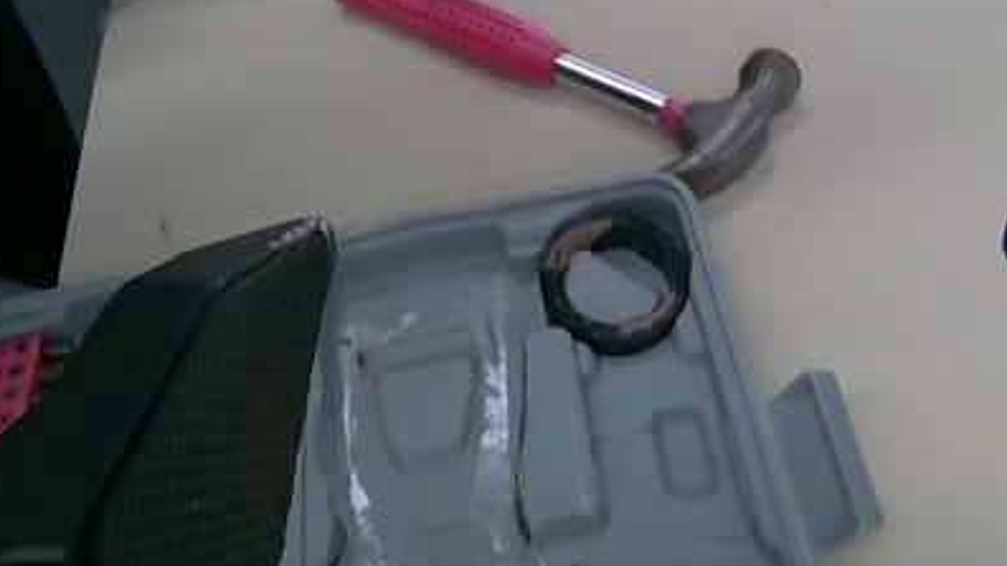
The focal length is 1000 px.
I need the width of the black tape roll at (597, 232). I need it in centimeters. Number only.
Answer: 4.3
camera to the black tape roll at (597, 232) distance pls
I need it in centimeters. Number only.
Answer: 29.8
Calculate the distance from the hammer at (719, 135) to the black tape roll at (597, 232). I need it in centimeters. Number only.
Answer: 5.3
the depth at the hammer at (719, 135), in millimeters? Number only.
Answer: 317
